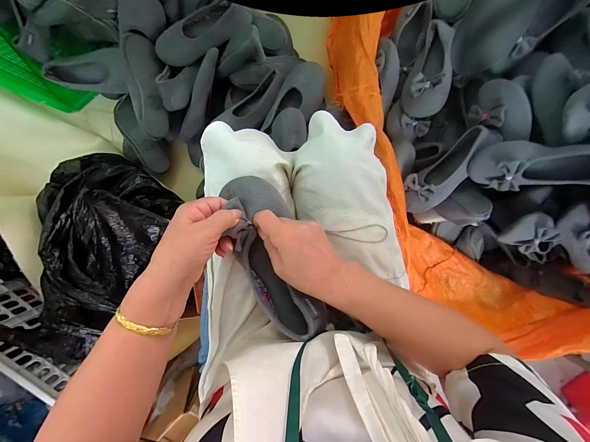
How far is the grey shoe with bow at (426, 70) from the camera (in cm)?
59.5
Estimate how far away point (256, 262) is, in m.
0.288
